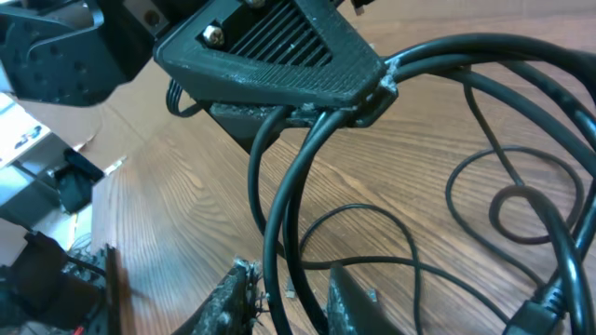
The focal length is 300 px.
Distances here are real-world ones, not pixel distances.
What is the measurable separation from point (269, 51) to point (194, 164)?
0.592 m

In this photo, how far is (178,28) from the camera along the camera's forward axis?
11.6 cm

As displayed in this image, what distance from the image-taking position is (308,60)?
0.094m

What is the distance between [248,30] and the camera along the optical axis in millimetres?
112

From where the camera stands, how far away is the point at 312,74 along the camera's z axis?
87 mm

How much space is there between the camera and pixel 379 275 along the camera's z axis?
0.961 ft

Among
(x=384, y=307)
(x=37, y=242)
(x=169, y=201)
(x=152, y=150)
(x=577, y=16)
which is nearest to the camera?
(x=384, y=307)

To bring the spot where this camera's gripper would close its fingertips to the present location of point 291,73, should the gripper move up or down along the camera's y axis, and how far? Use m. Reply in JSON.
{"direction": "up", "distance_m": 0.062}

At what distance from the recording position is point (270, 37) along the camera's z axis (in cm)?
10.6

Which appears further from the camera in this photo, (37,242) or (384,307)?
(37,242)

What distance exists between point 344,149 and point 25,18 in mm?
363

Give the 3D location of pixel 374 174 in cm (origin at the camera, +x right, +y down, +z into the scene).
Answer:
(10.1, 1.1, 38.6)

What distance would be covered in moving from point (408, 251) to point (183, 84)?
263mm

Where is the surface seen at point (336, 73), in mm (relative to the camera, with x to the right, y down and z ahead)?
(11, -26, 84)

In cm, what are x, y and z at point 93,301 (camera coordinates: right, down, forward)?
(-28.6, 19.1, 42.3)

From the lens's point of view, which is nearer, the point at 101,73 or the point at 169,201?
the point at 101,73

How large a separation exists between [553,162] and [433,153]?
11.2 cm

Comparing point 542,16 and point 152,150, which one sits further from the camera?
point 152,150

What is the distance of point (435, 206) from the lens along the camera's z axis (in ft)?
1.034

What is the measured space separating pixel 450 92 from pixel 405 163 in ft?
0.453

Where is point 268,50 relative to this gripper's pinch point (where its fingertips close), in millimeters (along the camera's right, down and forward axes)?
(-9, -74, 8)

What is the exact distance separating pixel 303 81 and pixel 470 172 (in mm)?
301

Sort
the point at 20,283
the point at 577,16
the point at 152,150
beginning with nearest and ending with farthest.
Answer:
the point at 20,283, the point at 577,16, the point at 152,150

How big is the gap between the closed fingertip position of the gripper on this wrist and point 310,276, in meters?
0.250

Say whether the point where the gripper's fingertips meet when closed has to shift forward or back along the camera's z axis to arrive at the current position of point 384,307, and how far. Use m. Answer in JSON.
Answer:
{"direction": "forward", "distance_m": 0.177}

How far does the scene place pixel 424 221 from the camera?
12.15 inches

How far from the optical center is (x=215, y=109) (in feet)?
0.417
